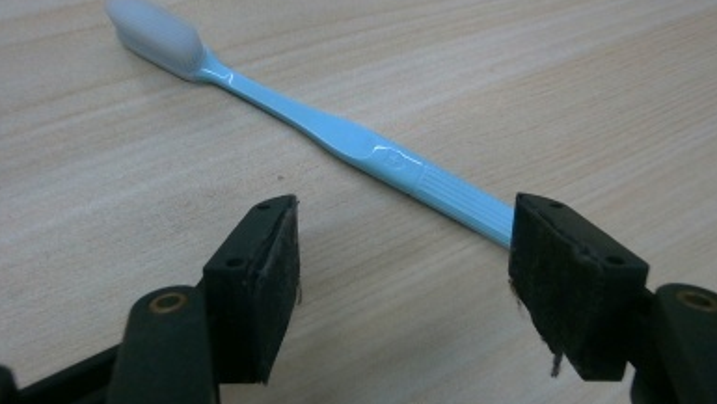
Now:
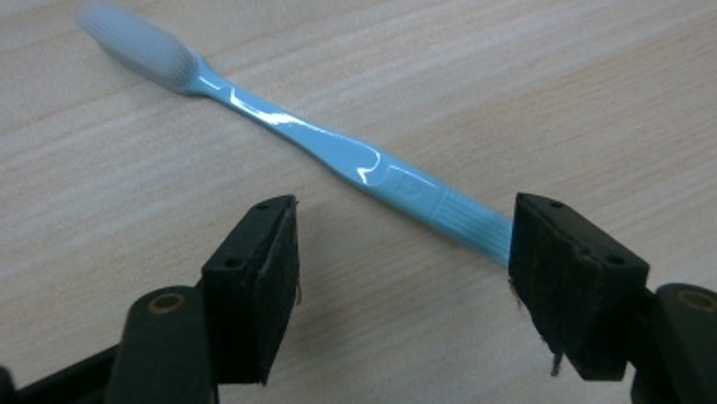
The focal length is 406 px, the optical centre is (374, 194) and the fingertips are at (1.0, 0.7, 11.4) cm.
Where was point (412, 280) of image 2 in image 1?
[400, 249]
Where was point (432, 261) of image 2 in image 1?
[419, 232]
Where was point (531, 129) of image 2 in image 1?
[496, 119]
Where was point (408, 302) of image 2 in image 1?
[398, 271]
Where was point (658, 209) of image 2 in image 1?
[609, 189]
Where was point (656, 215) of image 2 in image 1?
[608, 194]
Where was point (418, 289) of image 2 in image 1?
[406, 258]
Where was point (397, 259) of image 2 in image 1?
[386, 230]
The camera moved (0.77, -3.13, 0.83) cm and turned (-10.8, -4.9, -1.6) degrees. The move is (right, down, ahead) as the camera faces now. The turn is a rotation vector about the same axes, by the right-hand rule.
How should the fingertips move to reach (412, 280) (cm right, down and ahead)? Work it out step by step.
In image 1: (400, 249)
Lens distortion: small
Without the rotation = (400, 249) rotated by (10.8, 4.9, 1.6) degrees = (434, 173)
Disparity in y = 173 - 280 = -107 px
Pixels from centre = 173 - 194 = -21 px
Depth = (focal length · move down - pixels from centre · move ahead) / disparity = (406 · (-3.13) - (-21) · 0.83) / (-107) = (-1270.78 - (-17.43)) / (-107) = -1253.35 / (-107) = 11.7 cm
Right of the camera = (x - centre x) · depth / focal length = (412 - 374) · 11.7 / 406 = 1.1 cm
Down from the camera = (y - centre y) · depth / focal length = (280 - 194) · 11.7 / 406 = 2.5 cm
Offset = (right, down, depth) - fingertips = (1.1, 2.5, 11.7) - (1.0, 0.7, 11.4) = (0.1, 1.8, 0.3) cm
Between the fingers? maybe
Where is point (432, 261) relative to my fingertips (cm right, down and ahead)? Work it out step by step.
In image 1: (419, 232)
Lens distortion: small
Without the rotation = (419, 232) rotated by (10.8, 4.9, 1.6) degrees = (455, 157)
Disparity in y = 157 - 261 = -104 px
Pixels from centre = 157 - 194 = -37 px
Depth = (focal length · move down - pixels from centre · move ahead) / disparity = (406 · (-3.13) - (-37) · 0.83) / (-104) = (-1270.78 - (-30.71)) / (-104) = -1240.07 / (-104) = 11.9 cm
Right of the camera = (x - centre x) · depth / focal length = (432 - 374) · 11.9 / 406 = 1.7 cm
Down from the camera = (y - centre y) · depth / focal length = (261 - 194) · 11.9 / 406 = 2.0 cm
Offset = (right, down, depth) - fingertips = (1.7, 2.0, 11.9) - (1.0, 0.7, 11.4) = (0.7, 1.3, 0.5) cm
Between the fingers? maybe
